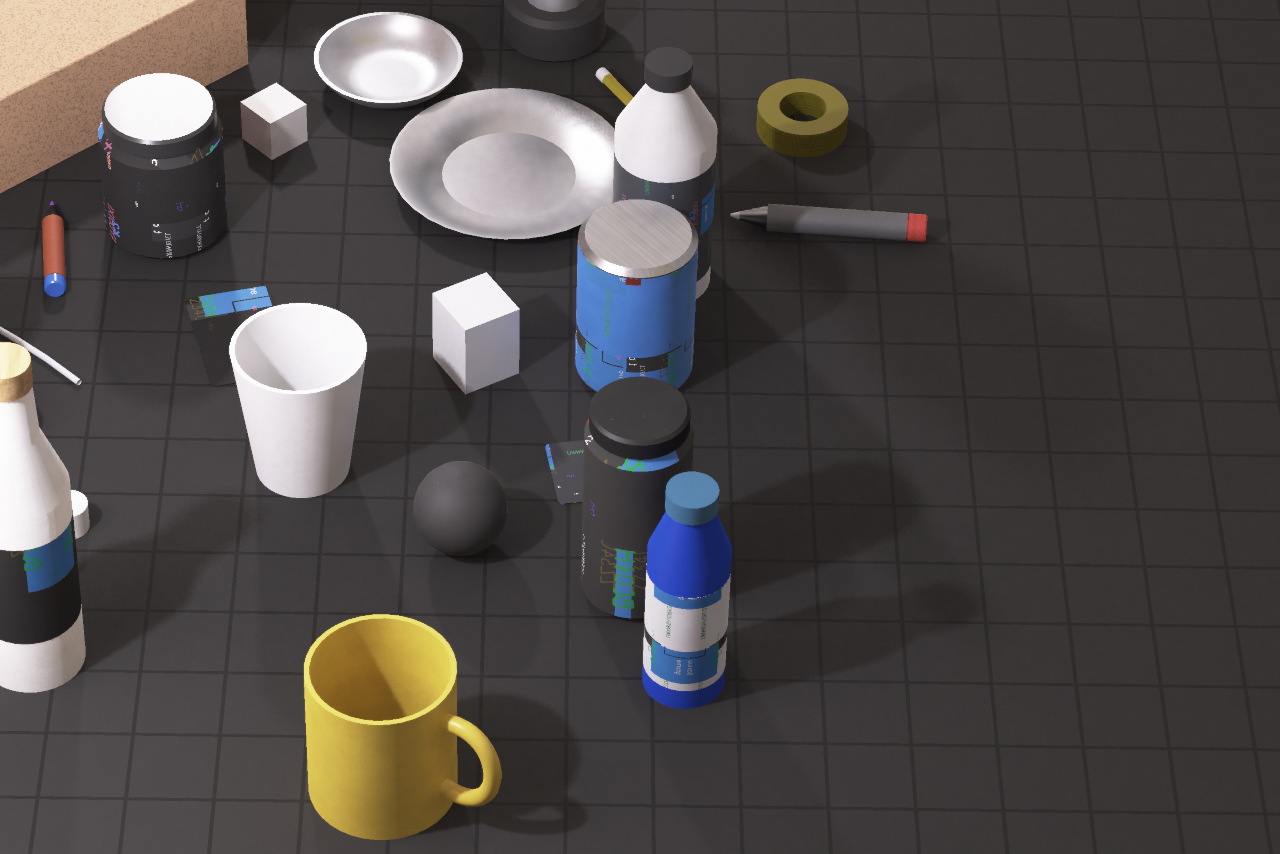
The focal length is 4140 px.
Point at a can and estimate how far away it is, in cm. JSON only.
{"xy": [635, 294], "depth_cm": 252.1}
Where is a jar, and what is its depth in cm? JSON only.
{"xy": [162, 166], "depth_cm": 261.8}
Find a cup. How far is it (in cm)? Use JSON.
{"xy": [299, 394], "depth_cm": 244.2}
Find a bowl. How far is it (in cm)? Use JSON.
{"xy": [388, 59], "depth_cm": 282.9}
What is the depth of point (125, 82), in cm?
265.0
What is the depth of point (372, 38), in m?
2.836
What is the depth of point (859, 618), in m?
2.453
